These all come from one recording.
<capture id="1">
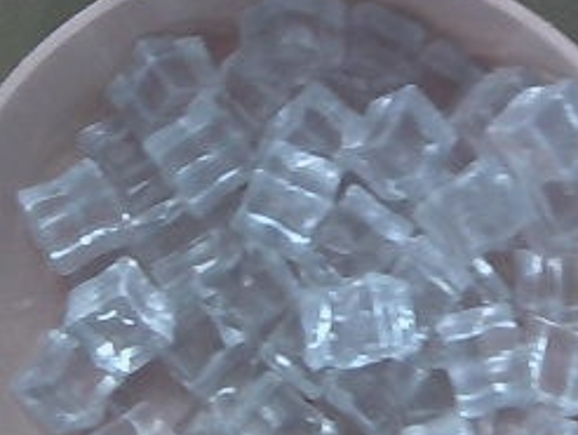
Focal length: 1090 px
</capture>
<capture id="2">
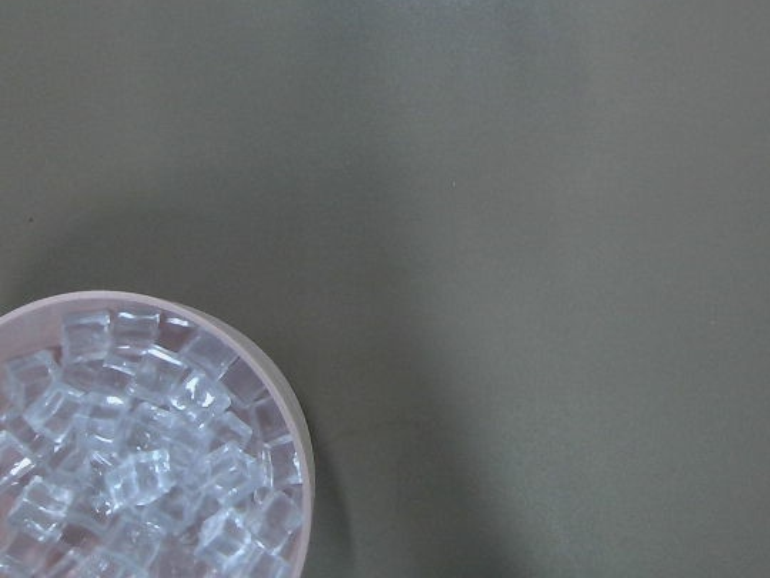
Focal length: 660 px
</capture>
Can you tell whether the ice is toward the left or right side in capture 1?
left
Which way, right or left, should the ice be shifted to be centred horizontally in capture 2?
right
